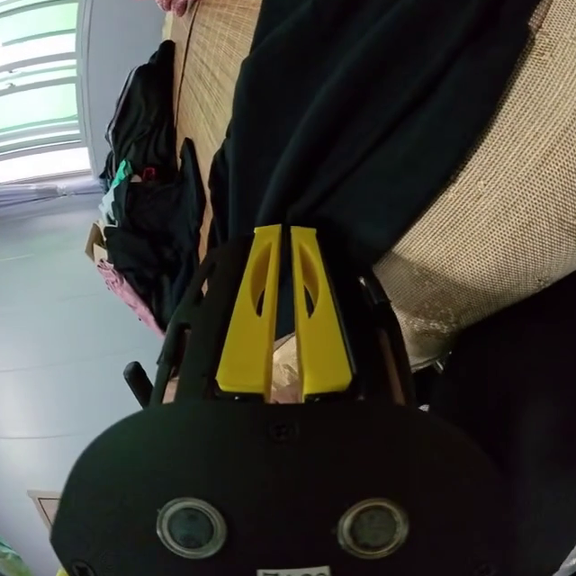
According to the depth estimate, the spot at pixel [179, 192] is 29.2in from the camera.
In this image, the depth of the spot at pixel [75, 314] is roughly 75.1in.
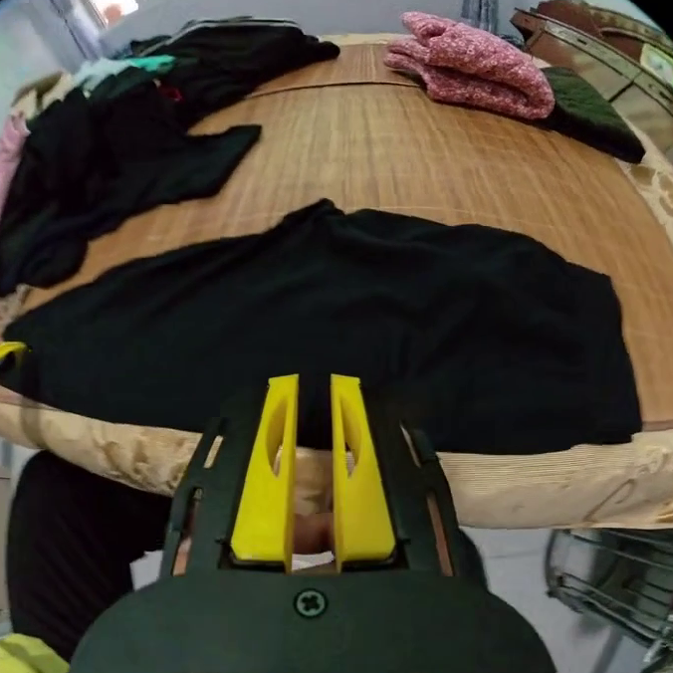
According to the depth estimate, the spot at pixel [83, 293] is 12.9in from the camera.
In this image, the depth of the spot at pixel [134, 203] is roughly 16.8in.
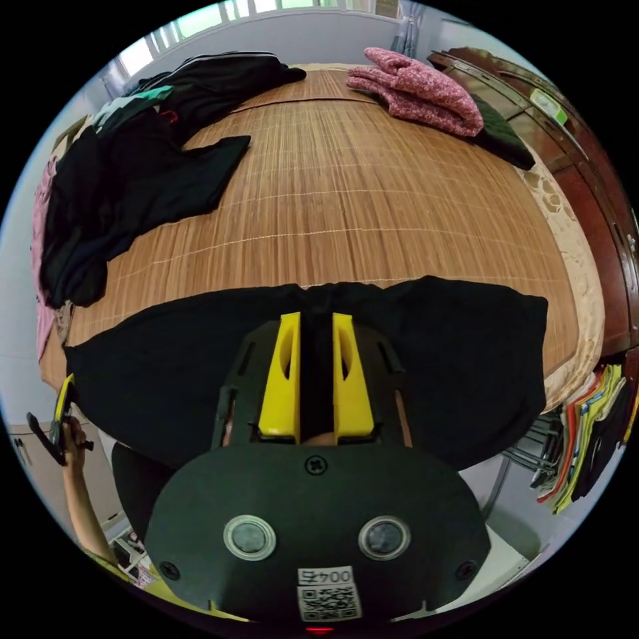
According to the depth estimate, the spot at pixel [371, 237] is 10.0in from the camera.
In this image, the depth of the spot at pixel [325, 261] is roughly 9.8in.
